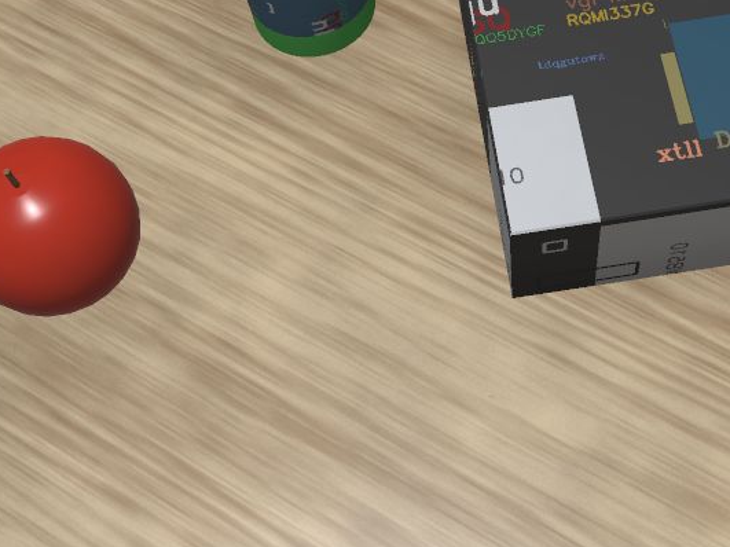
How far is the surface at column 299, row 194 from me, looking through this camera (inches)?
Roughly 20.6 inches
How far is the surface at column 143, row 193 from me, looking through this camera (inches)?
Roughly 21.0 inches
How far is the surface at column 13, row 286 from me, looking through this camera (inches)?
Roughly 18.4 inches
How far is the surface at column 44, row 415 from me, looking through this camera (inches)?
Roughly 19.4 inches
